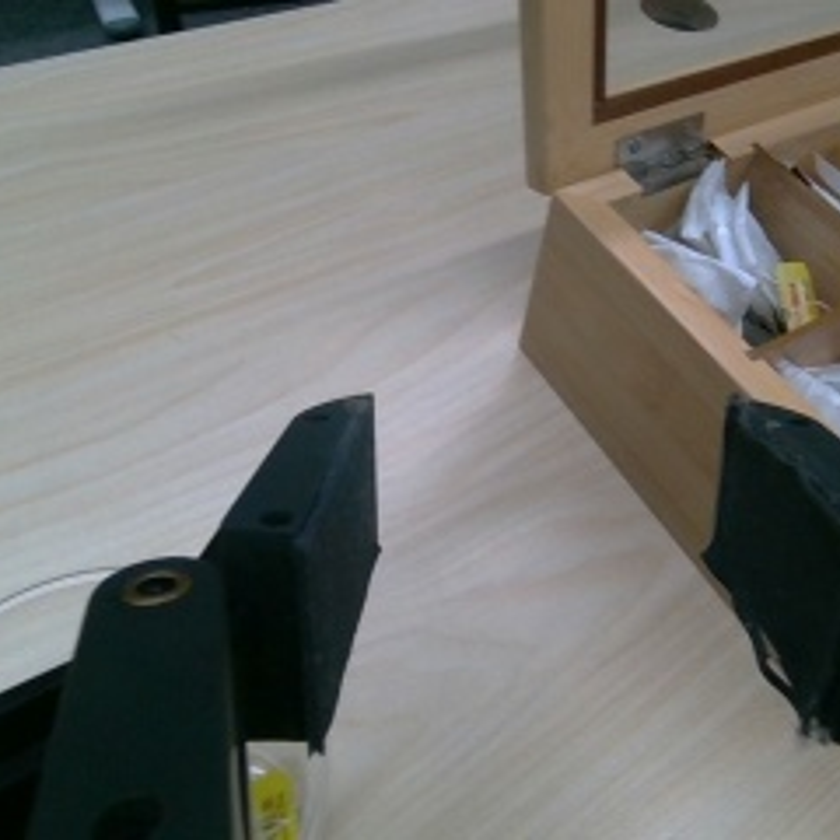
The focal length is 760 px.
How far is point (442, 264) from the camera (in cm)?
31.8
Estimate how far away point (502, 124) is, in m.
0.38
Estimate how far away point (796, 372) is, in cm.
21.0
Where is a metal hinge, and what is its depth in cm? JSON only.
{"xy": [663, 155], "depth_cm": 25.2}
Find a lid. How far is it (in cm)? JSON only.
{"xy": [736, 61], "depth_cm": 25.9}
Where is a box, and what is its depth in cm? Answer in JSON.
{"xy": [834, 78], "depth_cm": 28.1}
